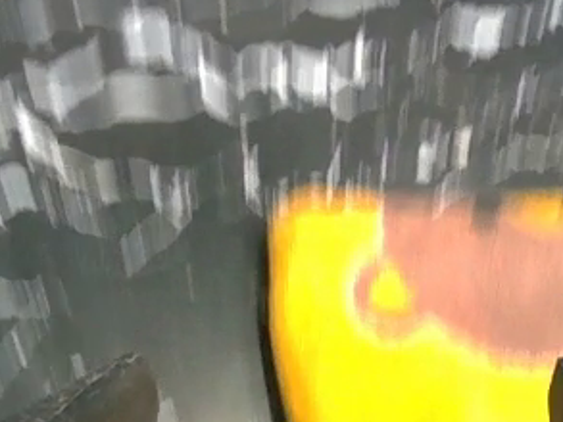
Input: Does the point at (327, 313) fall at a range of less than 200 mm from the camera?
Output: no
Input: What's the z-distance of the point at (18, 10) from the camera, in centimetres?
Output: 35.7
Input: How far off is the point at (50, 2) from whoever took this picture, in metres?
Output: 0.362
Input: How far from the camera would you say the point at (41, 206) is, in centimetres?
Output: 32.8
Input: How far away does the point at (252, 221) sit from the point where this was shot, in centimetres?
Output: 34.5
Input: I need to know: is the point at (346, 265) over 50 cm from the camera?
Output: no
